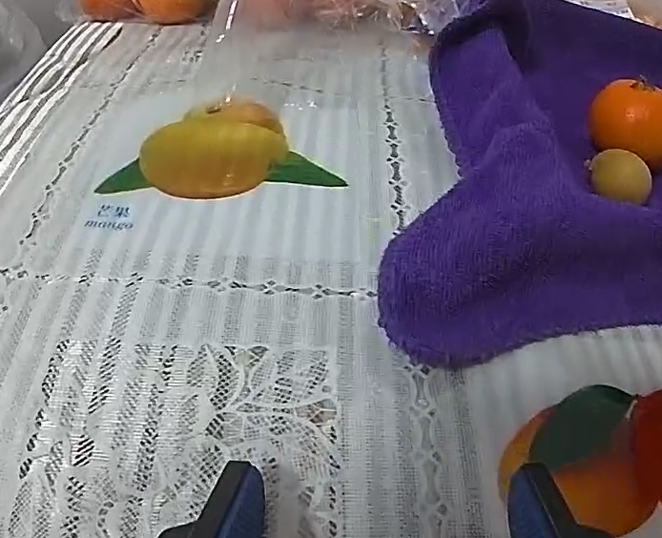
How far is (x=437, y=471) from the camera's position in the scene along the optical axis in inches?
5.17

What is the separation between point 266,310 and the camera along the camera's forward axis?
6.43 inches

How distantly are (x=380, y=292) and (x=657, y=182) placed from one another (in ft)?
0.498

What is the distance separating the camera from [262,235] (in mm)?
185

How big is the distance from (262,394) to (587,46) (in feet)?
0.915

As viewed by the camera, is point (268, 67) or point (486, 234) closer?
point (486, 234)

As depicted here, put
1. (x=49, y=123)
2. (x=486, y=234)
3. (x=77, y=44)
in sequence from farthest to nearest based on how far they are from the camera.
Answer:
(x=77, y=44)
(x=49, y=123)
(x=486, y=234)

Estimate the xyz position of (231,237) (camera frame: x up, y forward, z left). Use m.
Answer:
(0.010, 0.183, 0.031)

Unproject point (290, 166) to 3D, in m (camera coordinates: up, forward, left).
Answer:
(0.037, 0.212, 0.015)

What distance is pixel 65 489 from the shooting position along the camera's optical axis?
0.120 metres

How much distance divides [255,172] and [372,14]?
0.439ft

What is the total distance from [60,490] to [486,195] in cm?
13.4

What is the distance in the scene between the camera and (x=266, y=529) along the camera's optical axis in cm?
11.7

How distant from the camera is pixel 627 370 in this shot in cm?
15.7

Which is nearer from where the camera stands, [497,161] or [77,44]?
[497,161]

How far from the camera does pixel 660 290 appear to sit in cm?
16.2

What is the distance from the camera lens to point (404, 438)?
0.137 meters

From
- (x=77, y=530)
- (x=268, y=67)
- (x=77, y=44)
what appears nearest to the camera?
(x=77, y=530)

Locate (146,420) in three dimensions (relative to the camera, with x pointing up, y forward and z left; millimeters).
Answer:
(-36, 136, 46)

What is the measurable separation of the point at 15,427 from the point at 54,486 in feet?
0.068

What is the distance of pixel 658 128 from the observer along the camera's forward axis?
209 millimetres

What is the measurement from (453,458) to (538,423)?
26 mm

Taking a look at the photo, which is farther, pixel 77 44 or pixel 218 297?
pixel 77 44
